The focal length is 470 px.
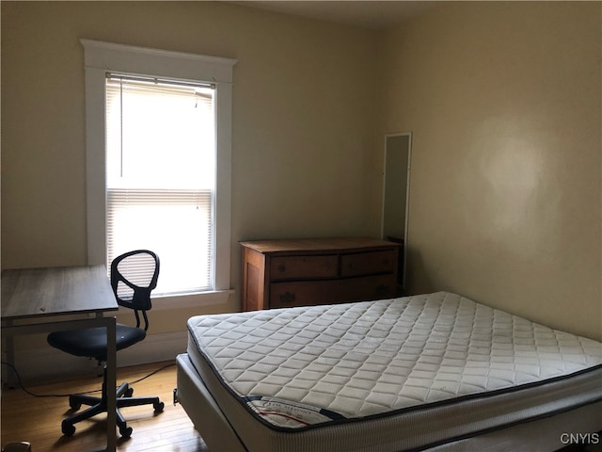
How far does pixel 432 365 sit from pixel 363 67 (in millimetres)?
2776

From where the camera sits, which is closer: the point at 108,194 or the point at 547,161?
the point at 547,161

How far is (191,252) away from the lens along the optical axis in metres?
3.52

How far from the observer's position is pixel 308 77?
12.5ft

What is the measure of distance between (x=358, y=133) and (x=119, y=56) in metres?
1.97

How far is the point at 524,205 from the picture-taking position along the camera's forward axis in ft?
9.23

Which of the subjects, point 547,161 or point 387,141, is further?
point 387,141

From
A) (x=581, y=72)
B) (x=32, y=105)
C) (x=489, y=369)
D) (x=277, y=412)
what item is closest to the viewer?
(x=277, y=412)

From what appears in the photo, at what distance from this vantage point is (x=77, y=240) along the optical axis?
3.16m

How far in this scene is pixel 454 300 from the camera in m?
3.09

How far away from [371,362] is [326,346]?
261mm

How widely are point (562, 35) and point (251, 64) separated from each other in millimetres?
2090

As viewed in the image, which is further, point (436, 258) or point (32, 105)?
point (436, 258)

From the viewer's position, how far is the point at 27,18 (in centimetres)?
291

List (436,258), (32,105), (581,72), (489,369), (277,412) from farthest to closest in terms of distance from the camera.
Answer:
(436,258), (32,105), (581,72), (489,369), (277,412)

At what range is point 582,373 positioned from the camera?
2.06 meters

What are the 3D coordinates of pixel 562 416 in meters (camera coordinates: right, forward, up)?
(1.12, 2.00, -0.81)

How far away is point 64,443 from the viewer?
2.36m

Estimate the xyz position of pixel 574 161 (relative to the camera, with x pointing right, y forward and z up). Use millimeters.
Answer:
(1478, 2529, 349)

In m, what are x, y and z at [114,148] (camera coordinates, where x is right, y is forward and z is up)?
(-1.28, 3.21, 0.53)

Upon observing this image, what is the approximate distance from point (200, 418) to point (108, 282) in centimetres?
102

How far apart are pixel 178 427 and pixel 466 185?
7.78 feet

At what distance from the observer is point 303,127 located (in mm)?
3824
